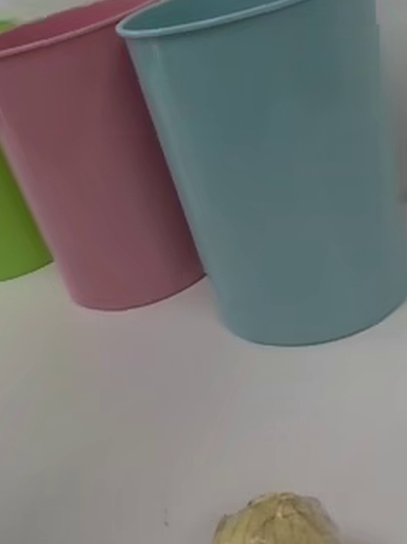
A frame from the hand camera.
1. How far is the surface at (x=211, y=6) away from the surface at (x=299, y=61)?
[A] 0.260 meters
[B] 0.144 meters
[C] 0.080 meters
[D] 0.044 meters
[B]
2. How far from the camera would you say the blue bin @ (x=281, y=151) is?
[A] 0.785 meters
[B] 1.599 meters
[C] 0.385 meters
[C]
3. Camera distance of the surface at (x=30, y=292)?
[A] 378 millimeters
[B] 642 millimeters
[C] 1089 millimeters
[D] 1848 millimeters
[B]
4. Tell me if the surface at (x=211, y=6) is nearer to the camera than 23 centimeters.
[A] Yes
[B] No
[B]
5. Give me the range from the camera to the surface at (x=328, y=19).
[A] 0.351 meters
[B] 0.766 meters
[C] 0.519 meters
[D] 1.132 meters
[A]
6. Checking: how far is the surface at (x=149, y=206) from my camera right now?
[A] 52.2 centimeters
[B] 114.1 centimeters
[A]
